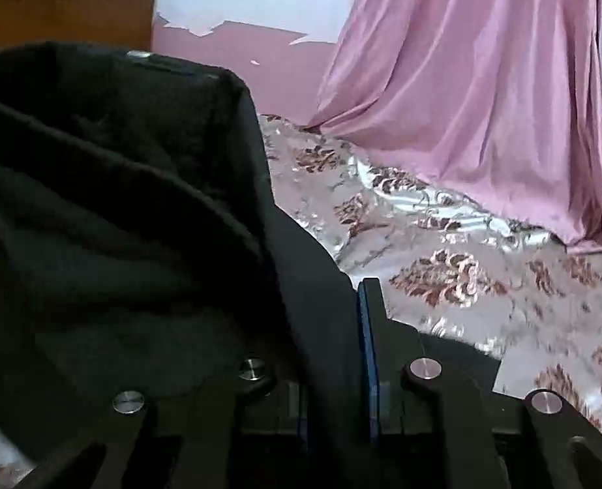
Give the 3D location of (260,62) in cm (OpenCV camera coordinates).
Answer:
(-16.2, -68.3, 140.9)

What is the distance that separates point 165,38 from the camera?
1.501 metres

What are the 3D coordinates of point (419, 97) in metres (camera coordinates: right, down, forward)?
(0.381, -0.470, 1.195)

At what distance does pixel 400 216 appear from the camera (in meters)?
1.008

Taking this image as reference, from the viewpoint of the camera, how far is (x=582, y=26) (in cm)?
85.3

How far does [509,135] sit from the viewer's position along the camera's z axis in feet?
3.590

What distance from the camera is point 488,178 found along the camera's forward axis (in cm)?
120.5

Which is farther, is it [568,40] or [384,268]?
[568,40]

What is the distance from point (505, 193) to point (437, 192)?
0.292 m

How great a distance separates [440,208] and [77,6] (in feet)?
4.423

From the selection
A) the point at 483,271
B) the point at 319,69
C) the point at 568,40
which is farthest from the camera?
the point at 319,69

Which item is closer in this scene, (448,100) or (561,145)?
(561,145)

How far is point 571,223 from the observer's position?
107.9cm

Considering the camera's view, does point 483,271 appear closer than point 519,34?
Yes

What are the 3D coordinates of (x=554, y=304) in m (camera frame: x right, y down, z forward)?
(0.514, 0.140, 0.703)

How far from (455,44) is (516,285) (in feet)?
2.788

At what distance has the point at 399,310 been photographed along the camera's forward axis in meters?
0.560

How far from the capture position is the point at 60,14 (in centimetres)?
97.9

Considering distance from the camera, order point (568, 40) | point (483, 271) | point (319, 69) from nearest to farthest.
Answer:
point (483, 271) → point (568, 40) → point (319, 69)

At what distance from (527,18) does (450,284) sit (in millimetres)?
926

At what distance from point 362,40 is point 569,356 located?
1044 mm

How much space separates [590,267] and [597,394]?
0.591 metres

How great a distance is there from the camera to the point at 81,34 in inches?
43.40
